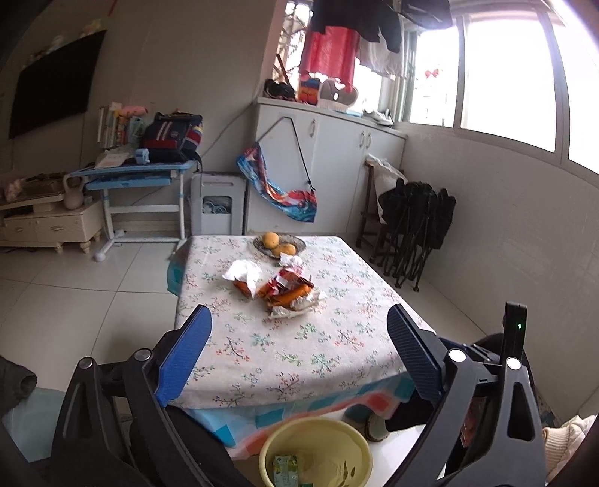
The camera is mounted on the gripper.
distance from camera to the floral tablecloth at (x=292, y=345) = 359 mm
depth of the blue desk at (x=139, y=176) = 993 mm
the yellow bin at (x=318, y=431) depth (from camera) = 388 mm
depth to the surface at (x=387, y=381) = 420 mm
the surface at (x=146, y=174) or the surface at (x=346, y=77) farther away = the surface at (x=346, y=77)
